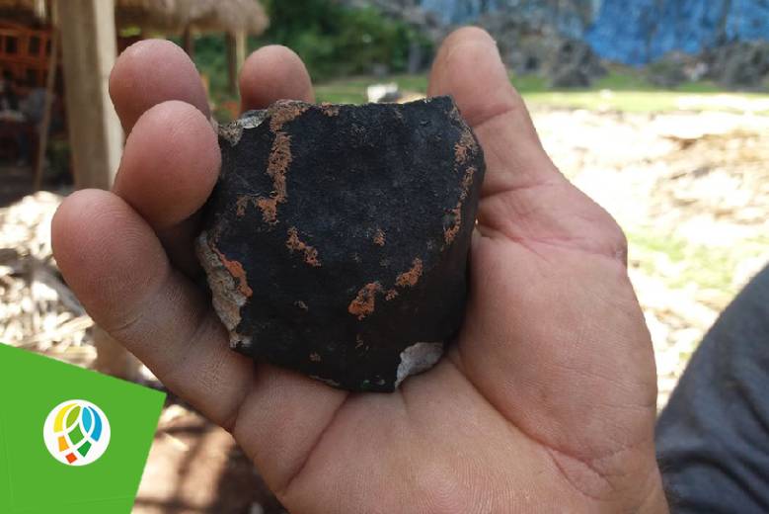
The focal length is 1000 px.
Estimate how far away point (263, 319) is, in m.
0.28
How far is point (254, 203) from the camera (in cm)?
27.3
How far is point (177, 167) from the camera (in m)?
0.25
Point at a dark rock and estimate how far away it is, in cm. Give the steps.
Location: (344, 237)
Opposite edges: (292, 368), (395, 105)
Size in the image = sqrt((395 - 292)**2 + (368 - 105)**2) = 282 px
True size ~ 7.8 cm
Depth = focal length * true size / size in the image = 1000 * 7.8 / 282 = 27.7 cm
